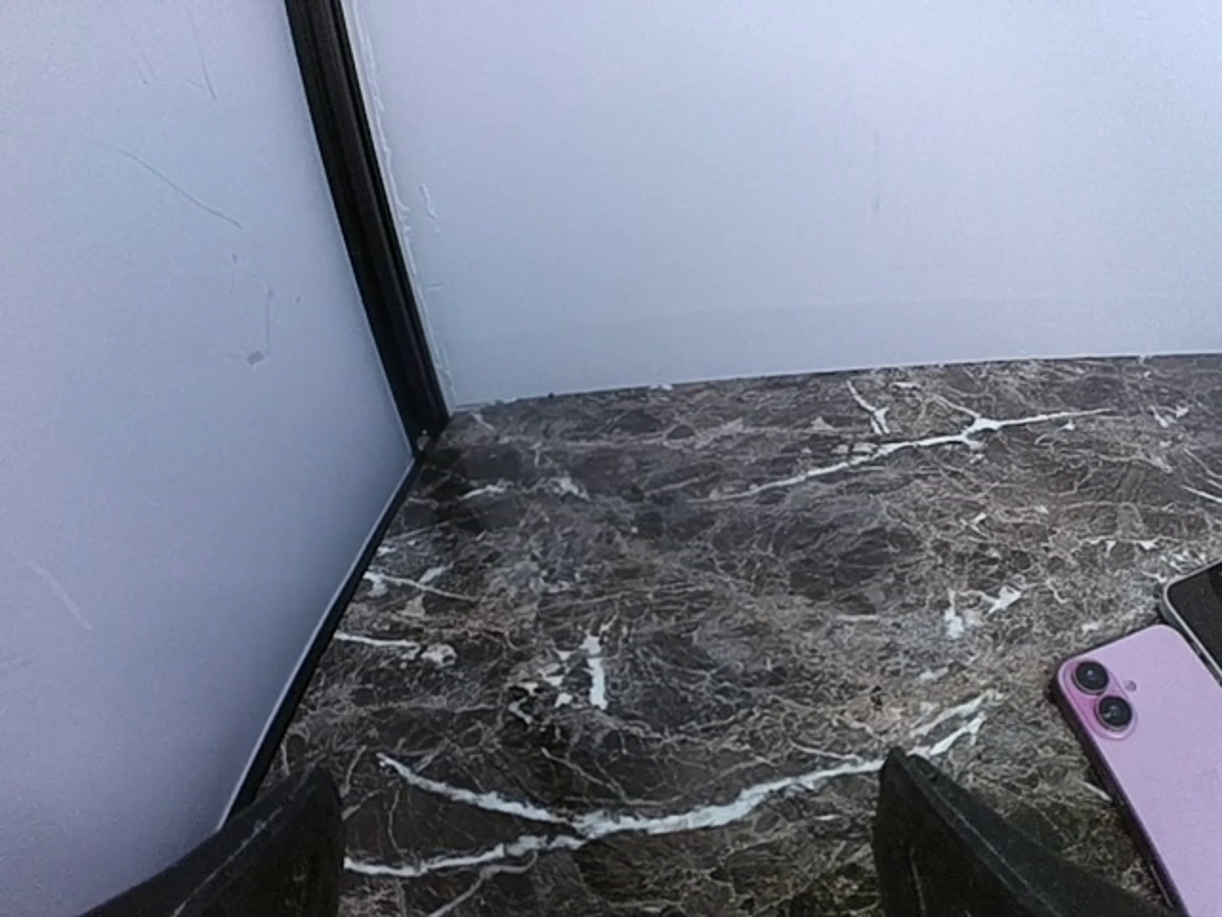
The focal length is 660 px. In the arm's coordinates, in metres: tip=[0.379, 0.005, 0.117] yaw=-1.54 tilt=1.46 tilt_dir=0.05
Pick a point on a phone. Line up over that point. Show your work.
Phone: at (1138, 698)
Spot straight below the gripper: below the image
Error right in the image ≈ 0.183 m
Error up in the image ≈ 0.052 m
Image right, in the arm's axes = (cos(yaw), sin(yaw)) = (cos(-1.54), sin(-1.54)) = (0.031, -1.000)
Image up, in the arm's axes = (-sin(yaw), cos(yaw)) = (1.000, 0.031)
Move = error right × image right + error up × image up = 0.183 × (0.031, -1.000) + 0.052 × (1.000, 0.031) = (0.058, -0.181) m
New position = tip + move = (0.379, 0.005) + (0.058, -0.181) = (0.437, -0.176) m
Distance to move = √(0.058² + (-0.181)²) = 0.190 m
Lined up to begin with (within 0.02 m)? 0.190 ≥ 0.02, so no
